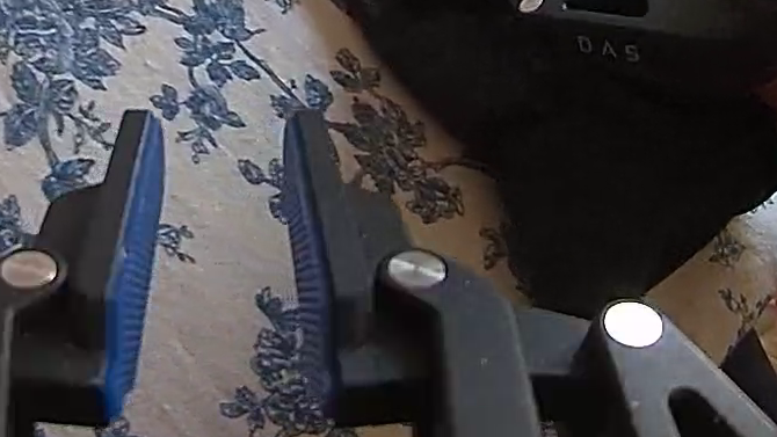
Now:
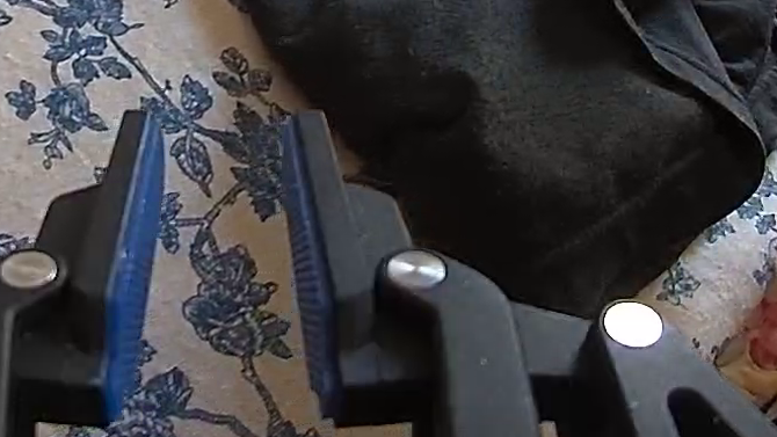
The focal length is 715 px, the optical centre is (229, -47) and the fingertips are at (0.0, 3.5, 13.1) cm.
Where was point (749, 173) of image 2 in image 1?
out of view
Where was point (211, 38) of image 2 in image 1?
[325, 41]
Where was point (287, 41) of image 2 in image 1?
[391, 42]
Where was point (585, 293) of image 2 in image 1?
[631, 272]
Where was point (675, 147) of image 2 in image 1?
[725, 133]
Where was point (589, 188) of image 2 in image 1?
[655, 164]
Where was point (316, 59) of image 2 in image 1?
[418, 58]
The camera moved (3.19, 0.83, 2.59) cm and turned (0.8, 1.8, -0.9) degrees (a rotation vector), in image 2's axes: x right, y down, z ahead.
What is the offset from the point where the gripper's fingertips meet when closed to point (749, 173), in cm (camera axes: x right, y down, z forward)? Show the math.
Match in image 1: out of view, so can't triangulate
Depth: about 18.4 cm
Right of the camera: about 17.4 cm
Down from the camera: about 7.4 cm
Offset = (right, down, depth) - fingertips = (17.4, 7.4, 18.4) - (0.0, 3.5, 13.1) = (17.4, 3.9, 5.3) cm
Between the fingers? no
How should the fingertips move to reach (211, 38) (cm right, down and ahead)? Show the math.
Match in image 1: (325, 41)
Lens distortion: small
Without the rotation = (325, 41) rotated by (-0.8, -1.8, 0.9) degrees = (301, 52)
Disparity in x = 301 - 211 = 90 px
Pixels from centre = 301 - 229 = 72 px
Depth = (focal length * move right - pixels from centre * move ahead) / disparity = (715 * 3.19 - 72 * 2.59) / 90 = (2280.85 - 186.48) / 90 = 2094.37 / 90 = 23.3 cm
Right of the camera = (x - centre x) * depth / focal length = (211 - 229) * 23.3 / 715 = -0.6 cm
Down from the camera = (y - centre y) * depth / focal length = (38 - (-47)) * 23.3 / 715 = 2.8 cm
Offset = (right, down, depth) - fingertips = (-0.6, 2.8, 23.3) - (0.0, 3.5, 13.1) = (-0.6, -0.7, 10.2) cm
Between the fingers? no
